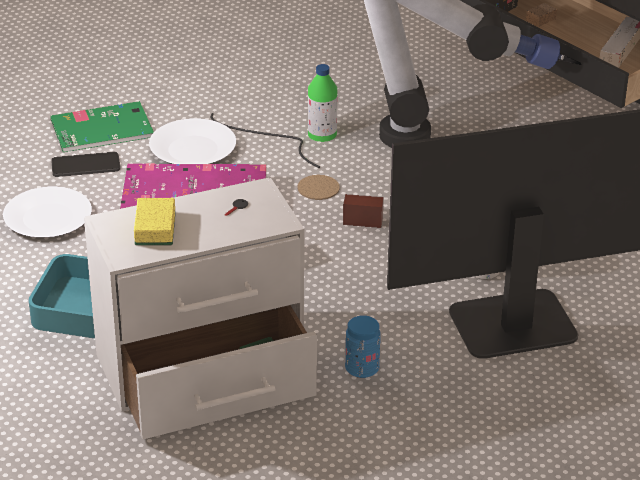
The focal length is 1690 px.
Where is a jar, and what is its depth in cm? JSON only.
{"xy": [362, 346], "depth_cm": 311.3}
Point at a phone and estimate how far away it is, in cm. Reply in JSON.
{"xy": [85, 164], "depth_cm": 372.5}
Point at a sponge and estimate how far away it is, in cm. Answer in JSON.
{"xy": [154, 221], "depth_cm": 296.3}
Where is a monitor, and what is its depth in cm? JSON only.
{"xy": [514, 218], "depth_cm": 310.8}
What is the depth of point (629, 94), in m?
3.723
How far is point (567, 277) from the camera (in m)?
3.420
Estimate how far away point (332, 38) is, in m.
4.203
